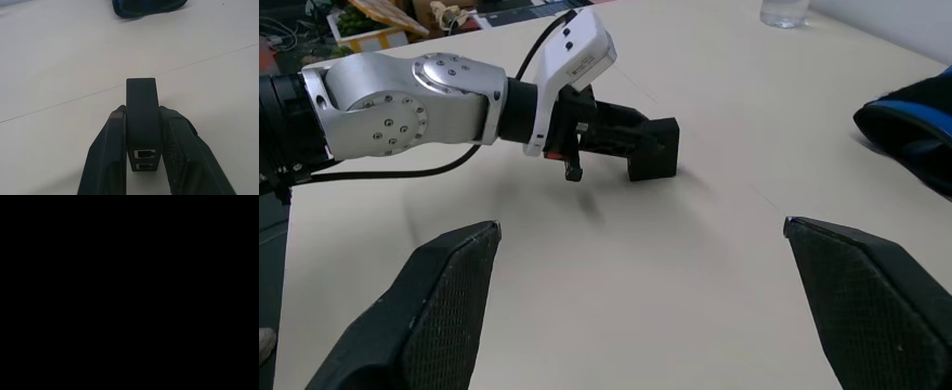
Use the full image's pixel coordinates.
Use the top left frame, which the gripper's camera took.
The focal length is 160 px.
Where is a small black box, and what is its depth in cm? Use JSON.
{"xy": [141, 117], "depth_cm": 8.1}
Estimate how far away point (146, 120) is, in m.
0.080
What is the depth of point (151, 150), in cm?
7.6
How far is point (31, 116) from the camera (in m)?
0.159
